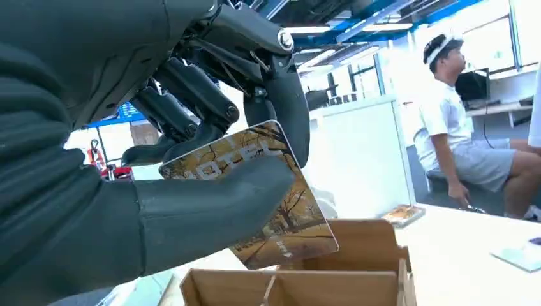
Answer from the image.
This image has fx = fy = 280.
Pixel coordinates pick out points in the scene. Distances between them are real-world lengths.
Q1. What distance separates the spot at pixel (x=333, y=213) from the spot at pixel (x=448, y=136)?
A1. 1.35 m

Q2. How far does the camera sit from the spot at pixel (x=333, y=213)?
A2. 0.52 m

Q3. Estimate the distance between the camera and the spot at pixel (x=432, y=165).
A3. 1.61 m

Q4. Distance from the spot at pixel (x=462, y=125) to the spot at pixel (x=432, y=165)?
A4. 0.28 m

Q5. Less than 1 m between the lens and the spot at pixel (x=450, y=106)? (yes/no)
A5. no

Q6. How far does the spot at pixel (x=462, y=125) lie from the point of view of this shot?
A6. 1.58 m

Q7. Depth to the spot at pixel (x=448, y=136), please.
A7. 1.54 m

